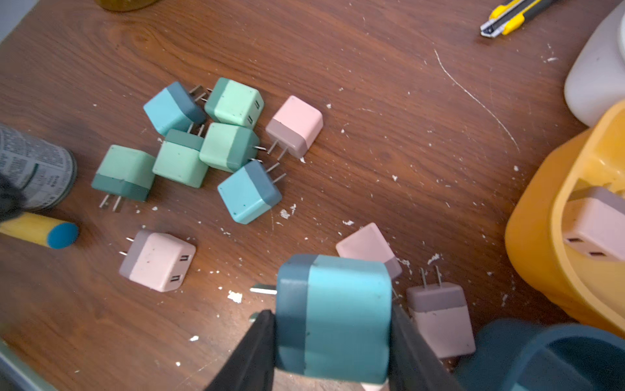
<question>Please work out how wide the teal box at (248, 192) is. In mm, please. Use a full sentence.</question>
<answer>The physical width of the teal box at (248, 192) comes out to 51 mm.</answer>
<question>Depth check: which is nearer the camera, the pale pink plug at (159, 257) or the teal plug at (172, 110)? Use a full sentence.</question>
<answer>For the pale pink plug at (159, 257) versus the teal plug at (172, 110), closer to the camera is the pale pink plug.</answer>
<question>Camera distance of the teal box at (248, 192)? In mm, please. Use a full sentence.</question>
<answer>In camera coordinates, the teal box at (248, 192) has a depth of 218 mm.</answer>
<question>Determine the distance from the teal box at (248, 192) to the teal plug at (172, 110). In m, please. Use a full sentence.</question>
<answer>A straight line from the teal box at (248, 192) to the teal plug at (172, 110) would be 0.135 m long.</answer>
